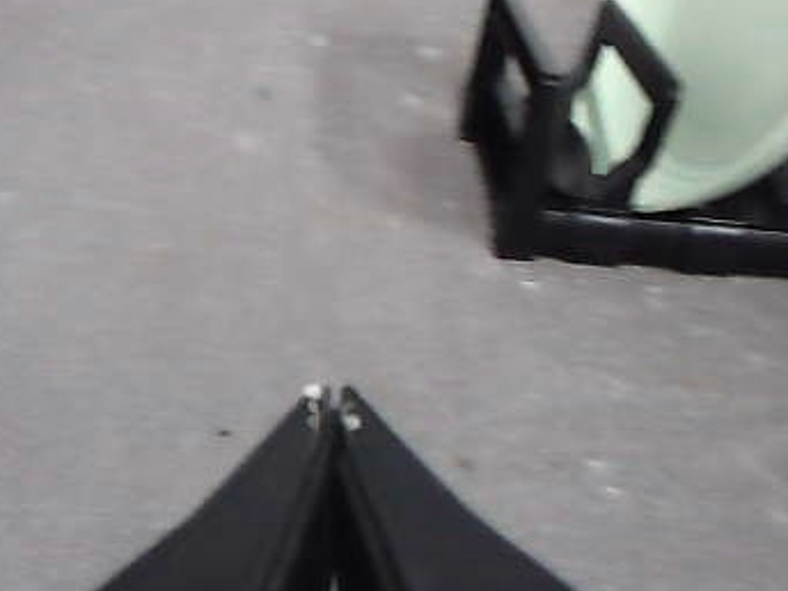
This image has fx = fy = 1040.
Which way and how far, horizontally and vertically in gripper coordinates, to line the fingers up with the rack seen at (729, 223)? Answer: right 0.162 m, down 0.081 m
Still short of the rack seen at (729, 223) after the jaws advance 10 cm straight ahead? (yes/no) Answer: yes
